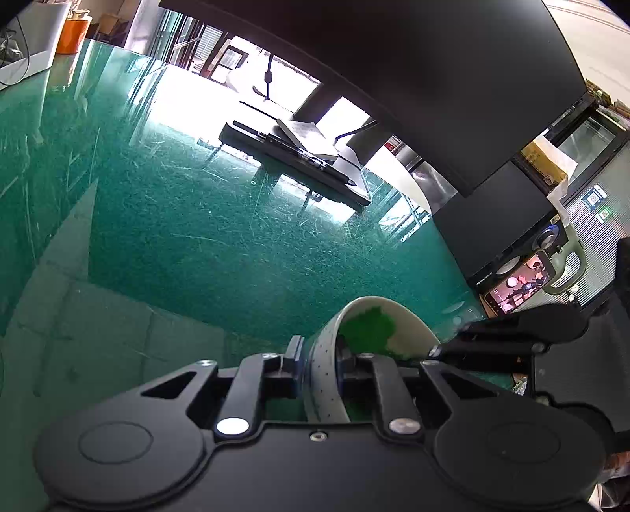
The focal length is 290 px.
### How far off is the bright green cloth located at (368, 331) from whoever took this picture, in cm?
17.7 centimetres

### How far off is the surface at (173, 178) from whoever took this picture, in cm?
20.5 centimetres

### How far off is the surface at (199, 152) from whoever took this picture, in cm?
24.7 centimetres

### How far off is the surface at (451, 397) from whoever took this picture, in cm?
6.9 centimetres

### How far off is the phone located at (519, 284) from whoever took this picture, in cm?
47.5 centimetres

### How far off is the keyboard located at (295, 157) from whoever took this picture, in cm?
33.7 centimetres

